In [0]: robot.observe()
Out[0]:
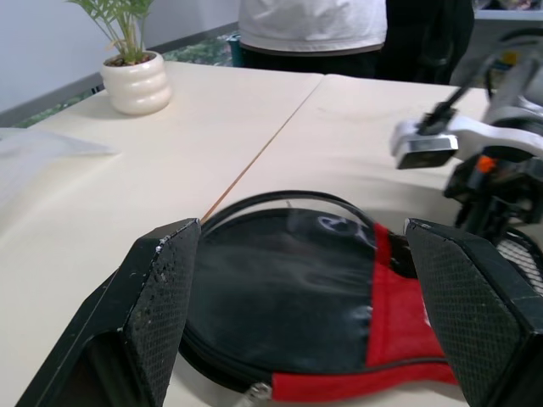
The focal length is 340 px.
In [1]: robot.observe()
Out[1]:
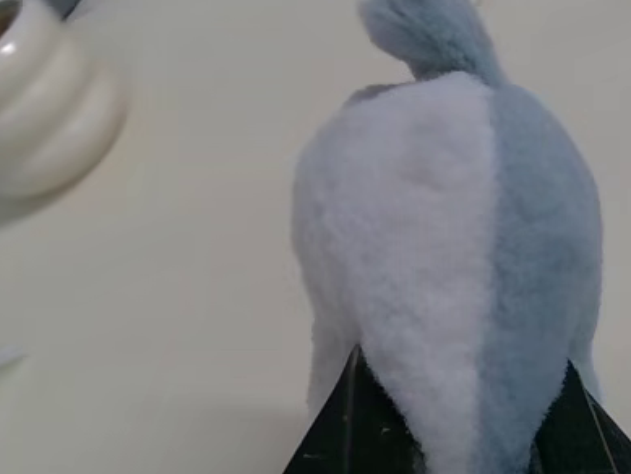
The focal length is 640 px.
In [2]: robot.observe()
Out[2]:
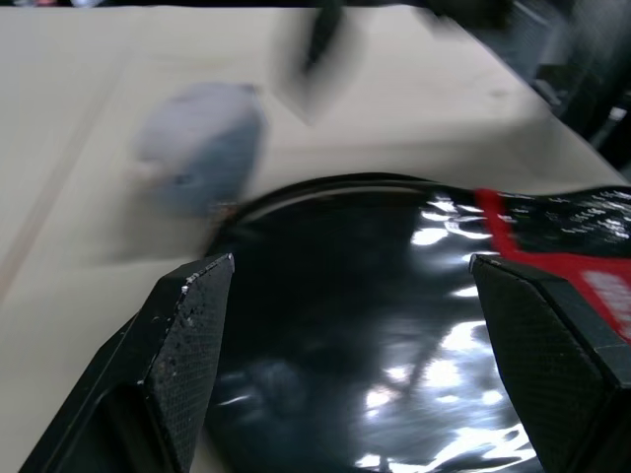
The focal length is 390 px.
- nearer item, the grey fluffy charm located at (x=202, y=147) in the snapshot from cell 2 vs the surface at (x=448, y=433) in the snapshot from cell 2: The surface at (x=448, y=433) in the snapshot from cell 2
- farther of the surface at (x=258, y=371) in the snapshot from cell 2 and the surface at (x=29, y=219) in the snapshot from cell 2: The surface at (x=29, y=219) in the snapshot from cell 2
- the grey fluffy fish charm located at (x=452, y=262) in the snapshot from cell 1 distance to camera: 69 mm
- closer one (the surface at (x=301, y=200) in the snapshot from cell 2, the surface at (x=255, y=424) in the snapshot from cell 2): The surface at (x=255, y=424) in the snapshot from cell 2
